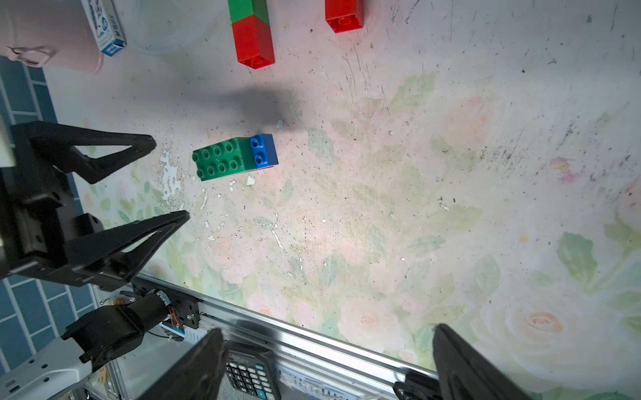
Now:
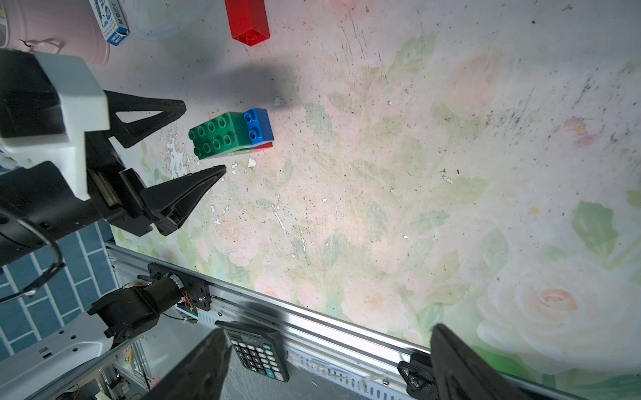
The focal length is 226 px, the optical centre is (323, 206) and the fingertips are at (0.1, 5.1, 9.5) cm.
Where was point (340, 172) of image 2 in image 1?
[340, 194]
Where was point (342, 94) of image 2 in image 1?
[344, 121]
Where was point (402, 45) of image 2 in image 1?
[404, 81]
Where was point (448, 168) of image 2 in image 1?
[445, 197]
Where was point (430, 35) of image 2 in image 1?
[431, 74]
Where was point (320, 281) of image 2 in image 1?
[317, 300]
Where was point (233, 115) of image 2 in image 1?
[240, 140]
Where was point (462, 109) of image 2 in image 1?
[458, 143]
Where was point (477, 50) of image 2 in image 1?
[473, 91]
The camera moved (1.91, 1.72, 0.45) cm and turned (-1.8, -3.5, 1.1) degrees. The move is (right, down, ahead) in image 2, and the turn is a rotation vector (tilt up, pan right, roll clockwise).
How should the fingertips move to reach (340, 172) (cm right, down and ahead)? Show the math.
Match in image 1: (340, 194)
Lens distortion: small
Without the rotation = (340, 194) rotated by (1.8, 3.5, -1.1) degrees = (354, 186)
Disparity in x = 354 - 340 = 14 px
Pixels from centre = 354 - 323 = 31 px
Depth = (focal length · move right - pixels from centre · move ahead) / disparity = (226 · 1.91 - 31 · 0.45) / 14 = (431.66 - 13.95) / 14 = 417.71 / 14 = 29.8 cm
Right of the camera ≈ 2.2 cm
Down from the camera ≈ -4.3 cm
Offset = (right, down, depth) - fingertips = (2.2, -4.3, 29.8) - (0.1, 5.1, 9.5) = (2.1, -9.4, 20.3) cm
If I closed now, would that point be between the fingertips? no
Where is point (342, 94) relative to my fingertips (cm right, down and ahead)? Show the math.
Match in image 1: (344, 121)
Lens distortion: small, but non-square pixels can throw off triangulation
Estimated depth ≈ 26.6 cm
Right of the camera ≈ 2.2 cm
Down from the camera ≈ -12.3 cm
Offset = (right, down, depth) - fingertips = (2.2, -12.3, 26.6) - (0.1, 5.1, 9.5) = (2.1, -17.4, 17.1) cm
If I closed now, would that point be between the fingertips? no
